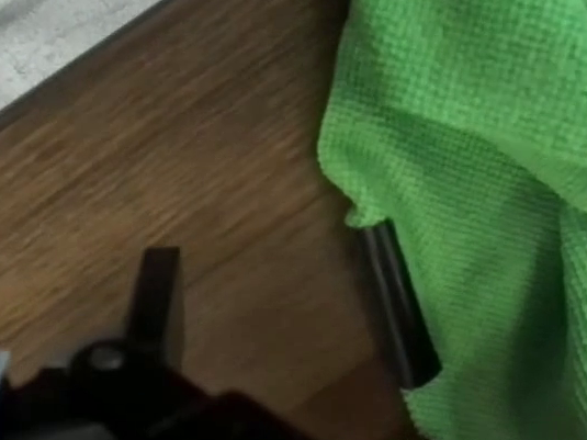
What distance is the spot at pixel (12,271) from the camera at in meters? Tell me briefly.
I'd estimate 0.191 m.

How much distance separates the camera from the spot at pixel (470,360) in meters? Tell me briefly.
The depth is 0.211 m.

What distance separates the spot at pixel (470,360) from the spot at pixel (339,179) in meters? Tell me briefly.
Around 0.060 m, point to point.

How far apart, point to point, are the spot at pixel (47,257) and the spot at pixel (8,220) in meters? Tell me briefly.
Straight line: 0.013 m.

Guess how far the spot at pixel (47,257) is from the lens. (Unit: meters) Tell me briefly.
It's 0.192 m away.

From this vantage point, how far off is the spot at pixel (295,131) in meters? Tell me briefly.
It's roughly 0.196 m from the lens.

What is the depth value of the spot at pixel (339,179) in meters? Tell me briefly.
Estimated at 0.196 m.

